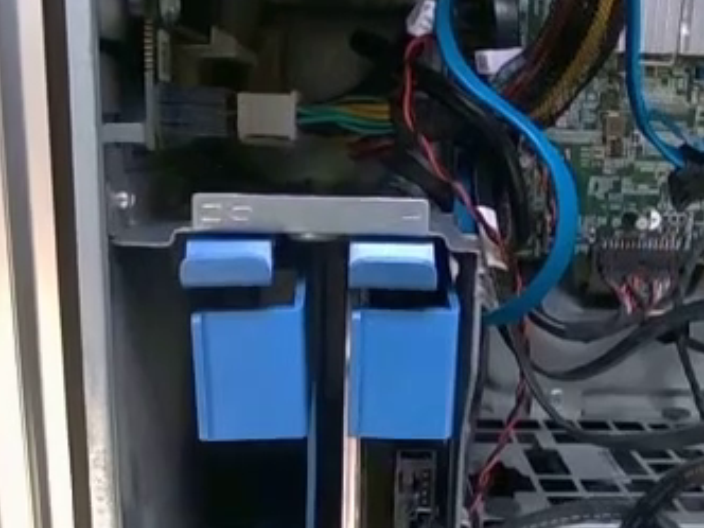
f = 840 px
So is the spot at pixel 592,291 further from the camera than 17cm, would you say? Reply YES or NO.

YES.

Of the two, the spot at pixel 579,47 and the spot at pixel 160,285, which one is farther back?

spot at pixel 579,47

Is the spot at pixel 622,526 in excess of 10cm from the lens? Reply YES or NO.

YES.

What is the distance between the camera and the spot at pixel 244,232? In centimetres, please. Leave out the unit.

15.9

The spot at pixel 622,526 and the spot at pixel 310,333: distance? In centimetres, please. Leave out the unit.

11.4

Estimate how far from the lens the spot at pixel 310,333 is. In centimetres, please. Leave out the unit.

16.7

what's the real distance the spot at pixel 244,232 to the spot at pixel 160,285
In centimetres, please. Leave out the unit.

2.6

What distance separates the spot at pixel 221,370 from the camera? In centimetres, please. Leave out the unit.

16.1

